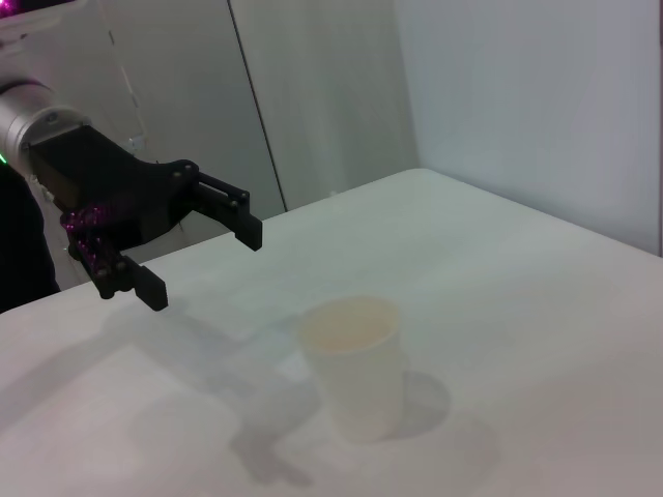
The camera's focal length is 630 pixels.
Straight-line distance, point 334,118 to point 627,369 in centimeters? Reply in plain English. Answer: The distance of point 334,118 from point 627,369 is about 112 cm.
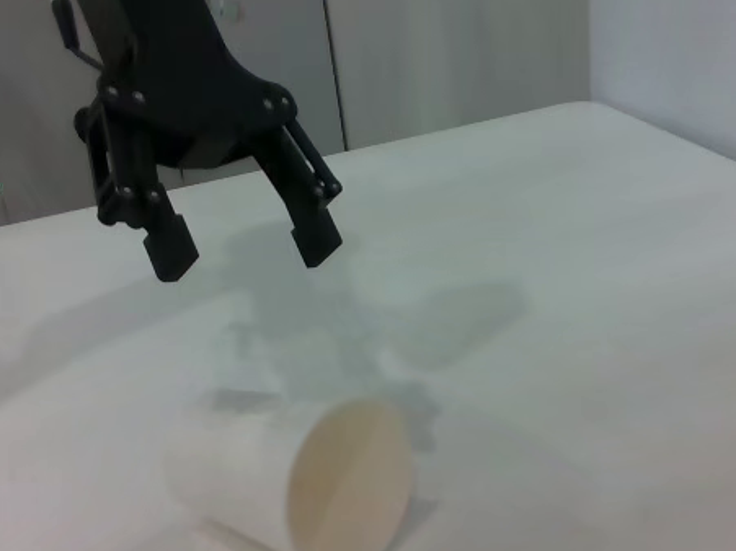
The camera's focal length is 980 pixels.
Straight-line distance, point 531,365 to point 438,237 in centimeters? Reply in plain English. Answer: The distance of point 531,365 from point 438,237 is about 17 cm.
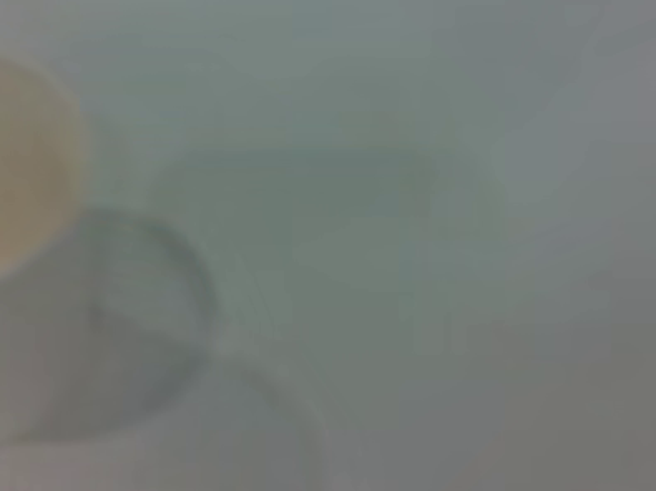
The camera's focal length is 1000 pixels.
Straight-line distance, point 198,140 to point 394,43 in centimeters? Reply in plain English. Answer: The distance of point 198,140 from point 394,43 is about 8 cm.
